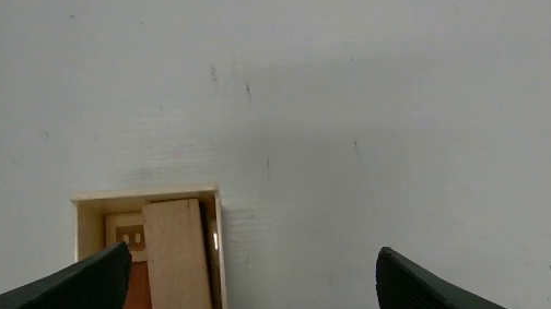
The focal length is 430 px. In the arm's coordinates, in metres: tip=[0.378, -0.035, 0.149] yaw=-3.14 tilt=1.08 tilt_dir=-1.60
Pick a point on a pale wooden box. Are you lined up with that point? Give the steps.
Pale wooden box: pixel (92, 206)
Spot straight below the gripper: (246, 268)
Offset right in the picture ≈ -0.086 m
Offset up in the picture ≈ 0.029 m
Picture right, in the arm's axes = (cos(yaw), sin(yaw)) = (cos(-3.14), sin(-3.14)) = (-1.000, -0.002)
Picture up, in the arm's axes = (-sin(yaw), cos(yaw)) = (0.002, -1.000)
Move = offset right × picture right + offset up × picture up = -0.086 × (-1.000, -0.002) + 0.029 × (0.002, -1.000) = (0.086, -0.029) m
Goal = tip + move = (0.378, -0.035) + (0.086, -0.029) = (0.464, -0.064) m
Length of the move = √(0.086² + (-0.029)²) = 0.091 m
Lined up (within 0.02 m)? 0.091 ≥ 0.02, so no
